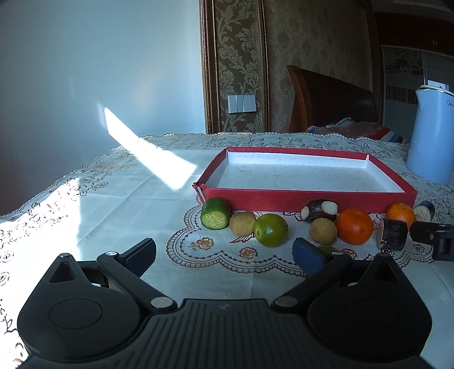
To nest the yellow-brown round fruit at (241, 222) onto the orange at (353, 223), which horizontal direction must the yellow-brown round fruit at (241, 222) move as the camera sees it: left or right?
right
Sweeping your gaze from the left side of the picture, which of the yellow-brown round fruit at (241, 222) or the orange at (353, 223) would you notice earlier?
the yellow-brown round fruit
